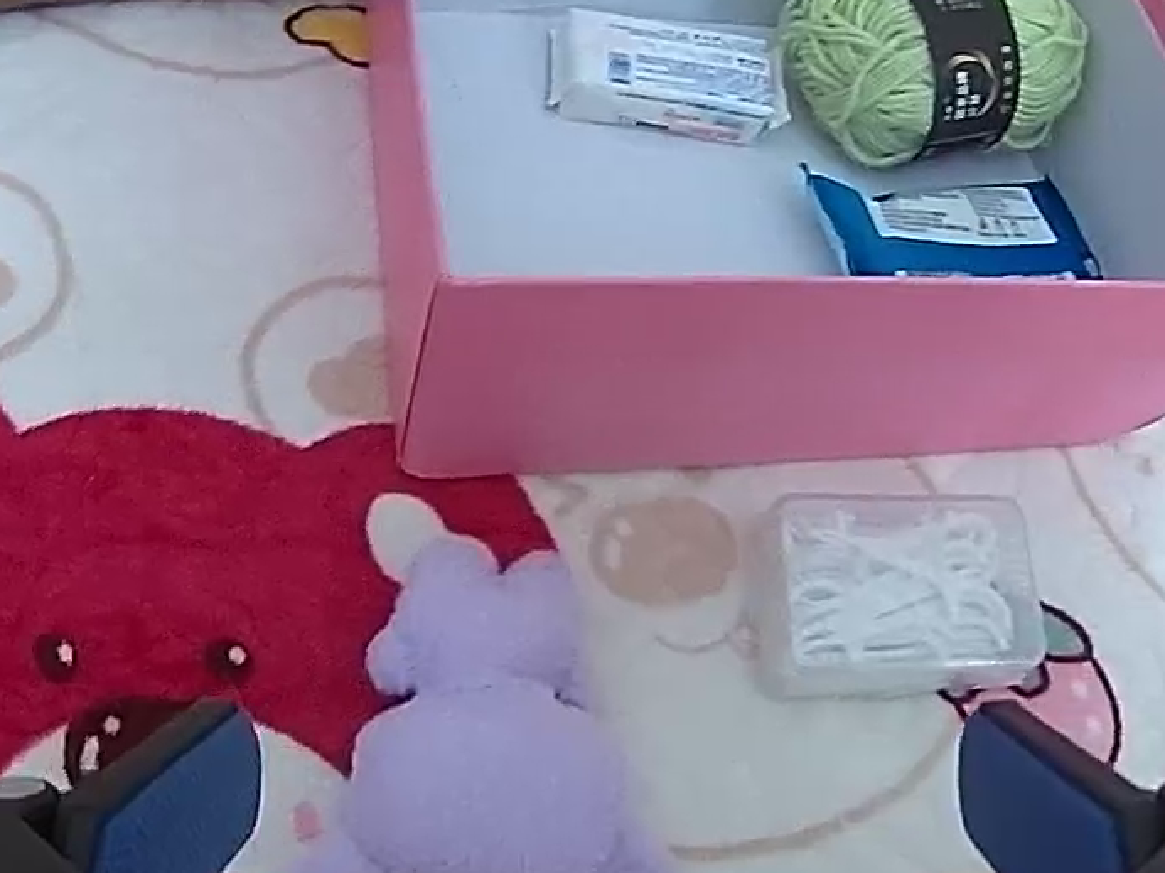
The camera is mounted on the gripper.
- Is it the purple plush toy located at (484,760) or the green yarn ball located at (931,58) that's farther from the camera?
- The green yarn ball is deeper.
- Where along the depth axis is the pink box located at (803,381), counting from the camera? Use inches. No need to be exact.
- It's roughly 14 inches from the lens.
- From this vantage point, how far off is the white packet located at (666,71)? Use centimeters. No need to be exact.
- It's 45 centimeters away.
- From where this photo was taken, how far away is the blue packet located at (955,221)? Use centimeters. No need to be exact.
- 45 centimeters or so.
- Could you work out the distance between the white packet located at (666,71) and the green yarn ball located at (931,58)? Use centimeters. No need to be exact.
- That's roughly 10 centimeters.
